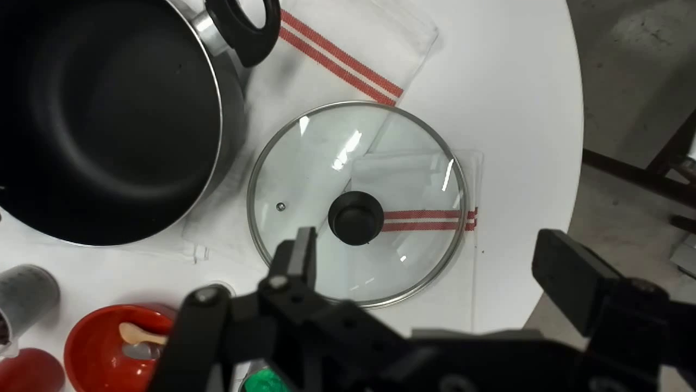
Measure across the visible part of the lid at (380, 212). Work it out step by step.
Actual size ~ 24.8 cm
Edges: (266, 146), (452, 254)
Size in pixels = sqrt((452 - 266)**2 + (254 - 146)**2) = 215 px
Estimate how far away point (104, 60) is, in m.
0.429
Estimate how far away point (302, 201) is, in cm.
46.0
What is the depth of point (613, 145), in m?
1.202
